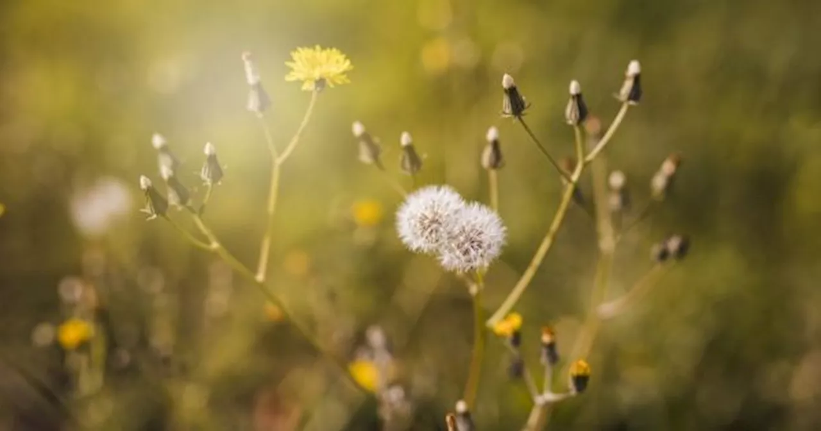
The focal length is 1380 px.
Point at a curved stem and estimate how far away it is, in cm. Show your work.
Location: (476, 346)
Opposite edges: (471, 408), (480, 272)
Size in the image = √((480 - 471)² + (408 - 272)²) = 136 px
True size ≈ 4.0 cm
Depth = focal length × true size / size in the image = 1380 × 4.0 / 136 = 40.6 cm
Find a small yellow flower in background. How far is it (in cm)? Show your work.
Location: (319, 67)
Opposite edges: (286, 65), (352, 67)
Size in the image = √((352 - 286)² + (67 - 65)²) = 66 px
True size ≈ 1.9 cm
Depth = focal length × true size / size in the image = 1380 × 1.9 / 66 = 39.7 cm
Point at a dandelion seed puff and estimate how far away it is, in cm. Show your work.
Location: (428, 217)
Opposite edges: (405, 245), (451, 188)
Size in the image = √((451 - 405)² + (245 - 188)²) = 73 px
True size ≈ 1.9 cm
Depth = focal length × true size / size in the image = 1380 × 1.9 / 73 = 35.9 cm
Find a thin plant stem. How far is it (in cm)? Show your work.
Location: (542, 245)
Opposite edges: (492, 326), (580, 134)
Size in the image = √((580 - 492)² + (326 - 134)²) = 211 px
True size ≈ 6.0 cm
Depth = focal length × true size / size in the image = 1380 × 6.0 / 211 = 39.2 cm
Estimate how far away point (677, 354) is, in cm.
52.1
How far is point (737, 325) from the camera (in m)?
0.534
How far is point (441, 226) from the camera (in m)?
0.356
